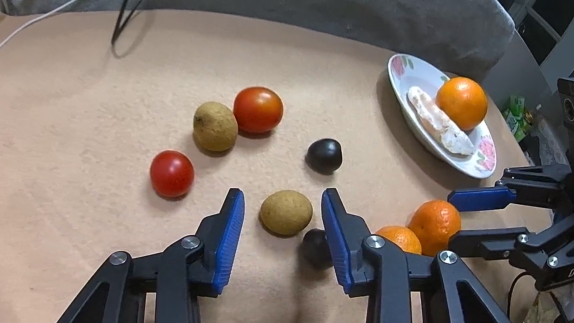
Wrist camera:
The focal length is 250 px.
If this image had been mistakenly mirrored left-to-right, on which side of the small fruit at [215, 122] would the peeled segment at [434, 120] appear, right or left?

Left

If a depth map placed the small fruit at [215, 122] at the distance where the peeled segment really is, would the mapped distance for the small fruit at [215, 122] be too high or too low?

Too high

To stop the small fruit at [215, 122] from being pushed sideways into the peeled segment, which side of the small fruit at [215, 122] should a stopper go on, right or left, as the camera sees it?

Right

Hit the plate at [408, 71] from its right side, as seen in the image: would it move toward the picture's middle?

Yes

